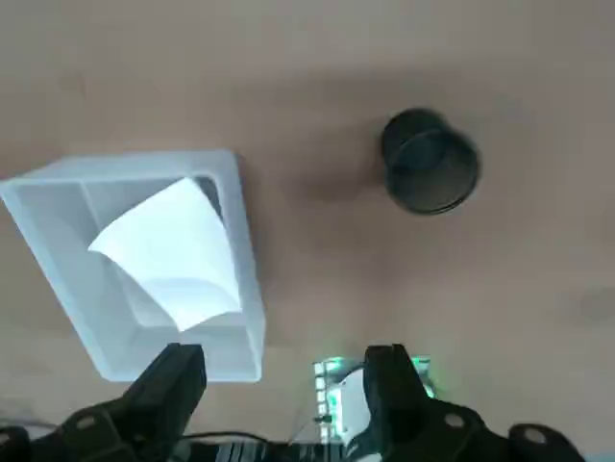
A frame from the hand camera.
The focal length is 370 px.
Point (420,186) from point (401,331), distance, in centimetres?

About 27.8cm apart.

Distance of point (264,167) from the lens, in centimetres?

Roughly 46.7cm from the viewpoint.

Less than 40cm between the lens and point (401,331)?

No.

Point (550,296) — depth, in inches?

That's 21.6in.

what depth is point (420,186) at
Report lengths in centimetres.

About 42.4cm from the camera.

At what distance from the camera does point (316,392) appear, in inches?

Maybe 27.5in.

